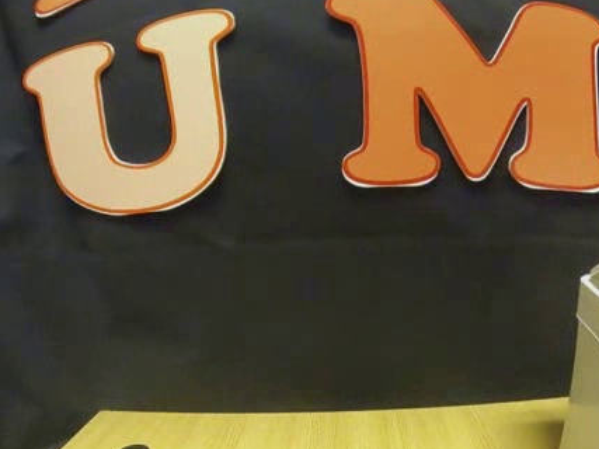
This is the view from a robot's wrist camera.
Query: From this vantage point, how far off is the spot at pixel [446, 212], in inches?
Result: I'd say 21.6 in.
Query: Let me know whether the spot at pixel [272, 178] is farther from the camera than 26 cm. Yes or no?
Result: yes
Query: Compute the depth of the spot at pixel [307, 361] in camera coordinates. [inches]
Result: Maybe 23.6 in.
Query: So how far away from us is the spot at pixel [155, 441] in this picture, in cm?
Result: It's roughly 57.8 cm from the lens.
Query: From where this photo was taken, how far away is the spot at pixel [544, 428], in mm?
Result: Maybe 522 mm.
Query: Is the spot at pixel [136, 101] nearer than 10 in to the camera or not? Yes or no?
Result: no
